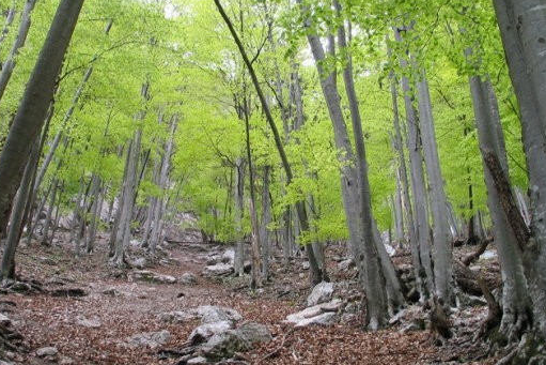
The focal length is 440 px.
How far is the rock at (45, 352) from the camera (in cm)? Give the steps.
Endpoints: (35, 353), (58, 351)
Physical size ≈ 31.4 cm
Apparent size = sqrt((58 - 35)^2 + (353 - 351)^2) = 23 px
Distance from the camera = focal length * physical size / apparent size = 440 * 31.4 / 23 = 600.7 cm
